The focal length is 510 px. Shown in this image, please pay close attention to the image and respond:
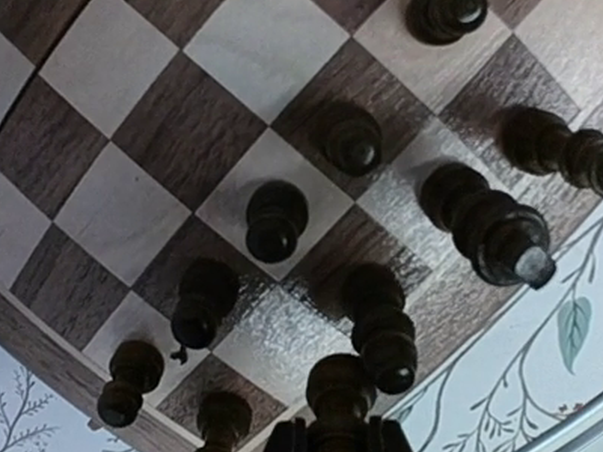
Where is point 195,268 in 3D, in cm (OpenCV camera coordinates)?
(-2.9, 1.2, 13.7)

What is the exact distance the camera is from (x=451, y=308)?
0.466 feet

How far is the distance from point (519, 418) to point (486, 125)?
0.410ft

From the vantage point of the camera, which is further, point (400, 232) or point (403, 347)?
point (400, 232)

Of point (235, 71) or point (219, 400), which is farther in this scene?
point (219, 400)

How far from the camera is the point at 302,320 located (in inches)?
5.65

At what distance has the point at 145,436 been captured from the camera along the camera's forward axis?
0.519ft

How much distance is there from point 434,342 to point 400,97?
0.072m

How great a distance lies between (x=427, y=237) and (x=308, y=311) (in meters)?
0.039

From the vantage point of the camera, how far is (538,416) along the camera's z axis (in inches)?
7.23

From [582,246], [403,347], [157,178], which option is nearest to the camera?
[403,347]

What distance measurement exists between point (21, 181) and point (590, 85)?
0.162m

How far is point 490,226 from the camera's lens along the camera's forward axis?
87 millimetres

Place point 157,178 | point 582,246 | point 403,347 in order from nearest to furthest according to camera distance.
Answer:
1. point 403,347
2. point 157,178
3. point 582,246

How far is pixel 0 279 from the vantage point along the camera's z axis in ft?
0.467

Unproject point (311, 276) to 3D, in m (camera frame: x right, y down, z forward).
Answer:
(0.003, 0.014, 0.139)

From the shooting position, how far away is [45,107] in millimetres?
126

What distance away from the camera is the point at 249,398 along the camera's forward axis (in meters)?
0.152

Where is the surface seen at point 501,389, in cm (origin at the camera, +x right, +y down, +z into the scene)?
(7.5, 6.3, 17.9)

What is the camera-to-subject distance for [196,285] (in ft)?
0.430

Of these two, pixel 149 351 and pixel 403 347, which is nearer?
pixel 403 347

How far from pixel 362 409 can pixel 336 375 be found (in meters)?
0.011

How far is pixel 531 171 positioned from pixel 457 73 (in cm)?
3.1
